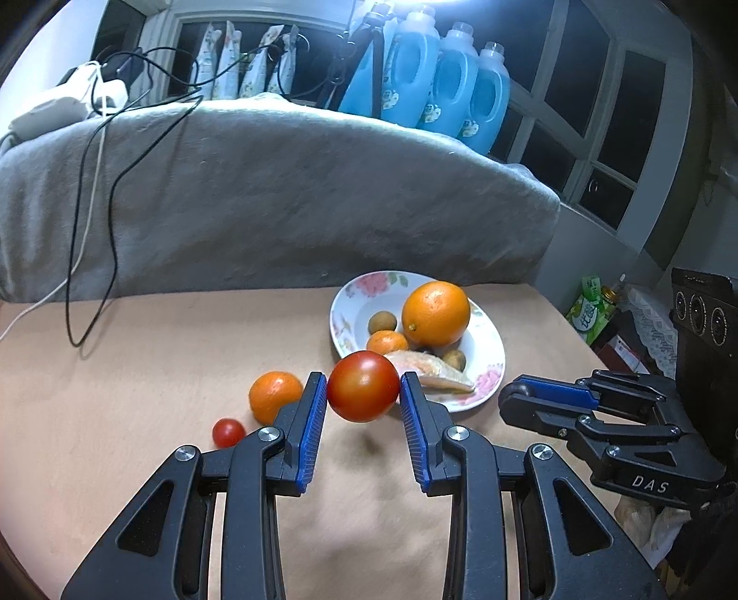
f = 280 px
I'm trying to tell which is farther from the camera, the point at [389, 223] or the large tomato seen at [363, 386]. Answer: That would be the point at [389, 223].
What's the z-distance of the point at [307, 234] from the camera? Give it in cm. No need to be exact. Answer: The camera is 27cm from the point at [307, 234].
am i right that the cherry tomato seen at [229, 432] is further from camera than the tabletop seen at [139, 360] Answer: no
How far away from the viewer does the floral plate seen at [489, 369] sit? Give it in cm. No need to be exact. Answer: Approximately 25cm.
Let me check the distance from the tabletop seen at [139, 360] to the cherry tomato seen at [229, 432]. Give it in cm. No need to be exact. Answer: 12cm
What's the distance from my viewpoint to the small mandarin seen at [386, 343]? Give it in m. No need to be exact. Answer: The depth is 0.24m.
